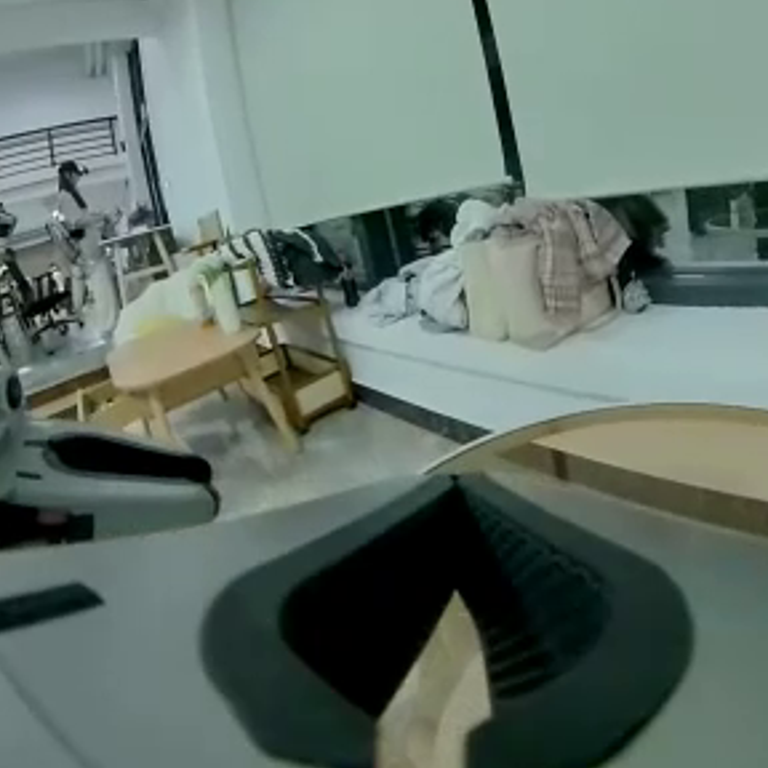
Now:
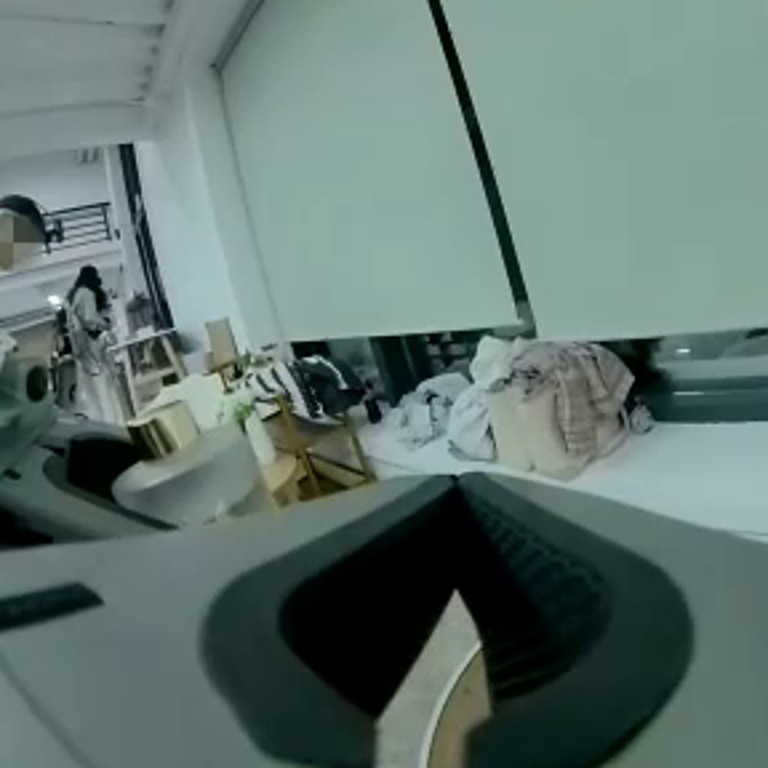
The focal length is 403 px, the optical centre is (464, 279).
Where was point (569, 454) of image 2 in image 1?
[548, 315]
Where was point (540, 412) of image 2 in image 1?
[518, 264]
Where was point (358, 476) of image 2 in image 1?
[330, 363]
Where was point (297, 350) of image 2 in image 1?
[285, 243]
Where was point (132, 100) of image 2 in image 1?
out of view
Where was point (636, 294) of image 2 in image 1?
[637, 140]
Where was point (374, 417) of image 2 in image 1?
[352, 301]
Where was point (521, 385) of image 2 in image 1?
[500, 238]
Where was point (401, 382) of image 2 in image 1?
[383, 266]
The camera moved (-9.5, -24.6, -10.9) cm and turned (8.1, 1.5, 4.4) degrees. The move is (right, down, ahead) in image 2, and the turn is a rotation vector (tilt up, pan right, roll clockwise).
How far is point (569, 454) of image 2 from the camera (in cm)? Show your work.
Match in image 1: (548, 315)
Lens distortion: too large to triangulate
Depth by eye: about 93.4 cm
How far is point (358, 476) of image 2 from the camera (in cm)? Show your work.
Match in image 1: (330, 363)
Lens distortion: too large to triangulate
Depth by eye: about 165.3 cm
